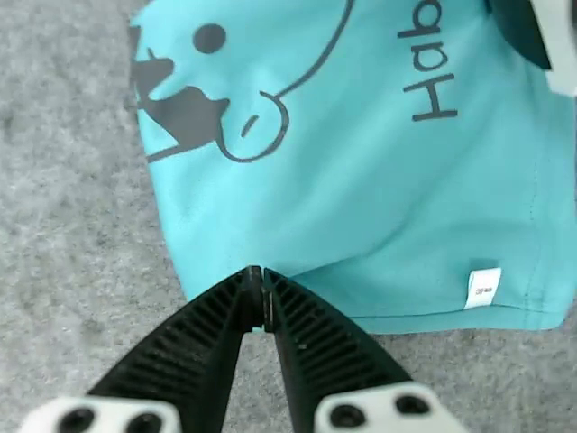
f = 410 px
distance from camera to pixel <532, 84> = 162 mm
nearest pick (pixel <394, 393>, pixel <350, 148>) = Pixel <394, 393>
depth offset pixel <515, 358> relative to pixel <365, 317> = 39 mm
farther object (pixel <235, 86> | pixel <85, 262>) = Pixel <85, 262>
